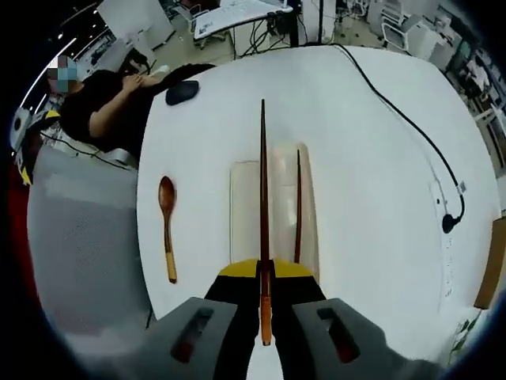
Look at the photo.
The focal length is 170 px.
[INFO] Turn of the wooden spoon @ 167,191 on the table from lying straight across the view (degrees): 88 degrees
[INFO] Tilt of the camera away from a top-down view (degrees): 19 degrees
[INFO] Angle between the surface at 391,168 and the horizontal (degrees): 0 degrees
